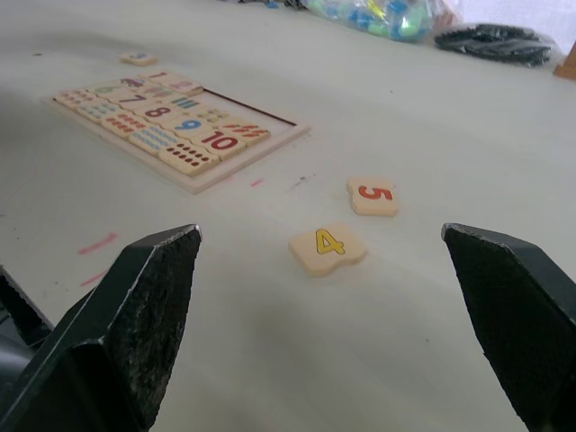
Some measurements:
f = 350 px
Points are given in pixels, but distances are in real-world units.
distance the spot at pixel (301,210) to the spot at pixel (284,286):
6.0 centimetres
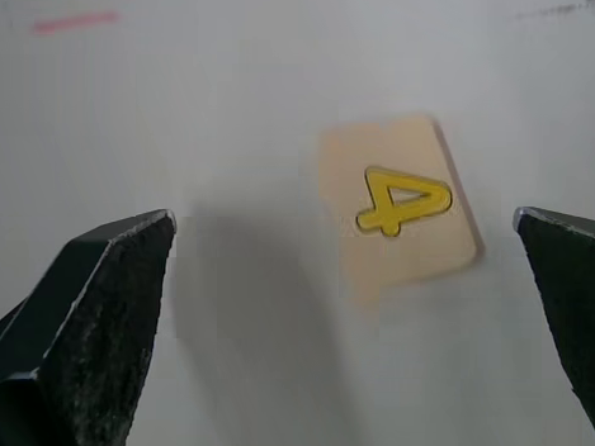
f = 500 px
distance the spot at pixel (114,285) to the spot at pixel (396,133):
7.1 centimetres
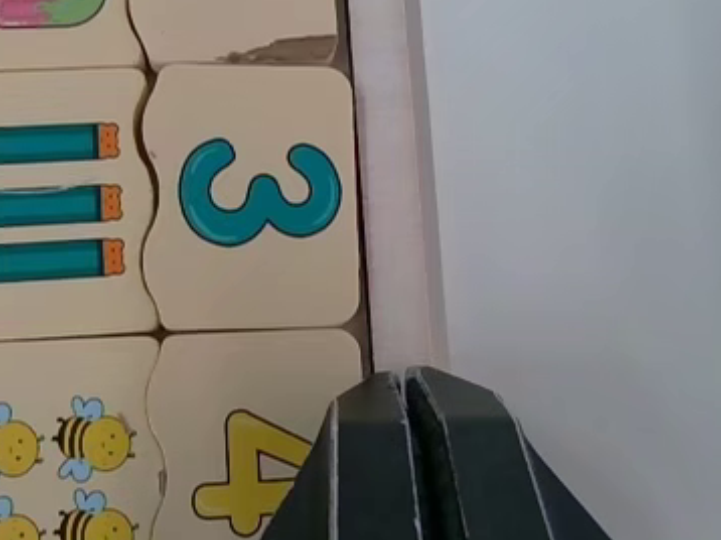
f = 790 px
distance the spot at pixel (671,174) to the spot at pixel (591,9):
2.6 centimetres
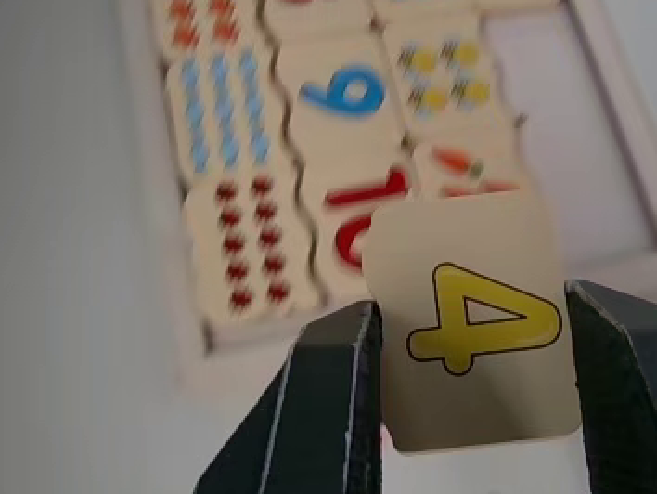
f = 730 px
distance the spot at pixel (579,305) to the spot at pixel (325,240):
9.0 centimetres
